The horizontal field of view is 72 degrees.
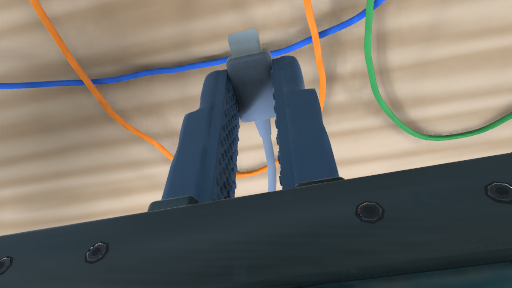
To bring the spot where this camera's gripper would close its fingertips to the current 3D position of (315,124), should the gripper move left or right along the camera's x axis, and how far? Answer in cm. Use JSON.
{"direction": "right", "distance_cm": 1.8}

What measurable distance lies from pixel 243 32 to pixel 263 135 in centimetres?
4.4

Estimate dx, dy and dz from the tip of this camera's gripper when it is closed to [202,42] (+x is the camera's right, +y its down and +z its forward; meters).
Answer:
(-0.036, -0.044, 0.090)

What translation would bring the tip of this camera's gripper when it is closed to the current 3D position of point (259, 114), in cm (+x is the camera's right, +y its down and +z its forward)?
(0.2, 1.3, -0.2)

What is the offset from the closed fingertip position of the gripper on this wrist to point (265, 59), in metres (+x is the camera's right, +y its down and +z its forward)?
(0.004, -0.007, -0.013)

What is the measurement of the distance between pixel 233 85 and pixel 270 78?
0.015 metres

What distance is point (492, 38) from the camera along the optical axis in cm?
23.2

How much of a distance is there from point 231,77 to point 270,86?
1.6cm

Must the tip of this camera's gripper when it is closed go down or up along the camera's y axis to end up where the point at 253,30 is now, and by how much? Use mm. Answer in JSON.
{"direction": "up", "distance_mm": 18}

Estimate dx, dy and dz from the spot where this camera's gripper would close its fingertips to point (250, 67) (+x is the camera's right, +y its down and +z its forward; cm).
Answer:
(-0.2, -0.5, -1.1)

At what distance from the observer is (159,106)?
26.3 cm

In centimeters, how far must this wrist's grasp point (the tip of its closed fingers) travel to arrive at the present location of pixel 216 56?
10.4

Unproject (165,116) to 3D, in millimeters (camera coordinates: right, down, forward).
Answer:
(-69, -21, 267)

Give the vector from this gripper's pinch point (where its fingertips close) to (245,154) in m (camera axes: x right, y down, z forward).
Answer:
(-0.008, 0.034, 0.129)

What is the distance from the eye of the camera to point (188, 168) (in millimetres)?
99

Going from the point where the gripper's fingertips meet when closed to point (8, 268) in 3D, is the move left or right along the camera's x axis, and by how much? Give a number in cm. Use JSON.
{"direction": "left", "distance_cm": 4.8}

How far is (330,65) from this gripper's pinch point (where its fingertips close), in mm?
111

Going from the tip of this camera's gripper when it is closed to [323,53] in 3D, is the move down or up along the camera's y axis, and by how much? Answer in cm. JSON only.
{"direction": "up", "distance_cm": 3.6}

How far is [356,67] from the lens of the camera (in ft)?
0.802

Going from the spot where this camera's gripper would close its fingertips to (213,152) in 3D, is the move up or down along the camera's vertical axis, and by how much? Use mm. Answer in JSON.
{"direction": "down", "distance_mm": 28}
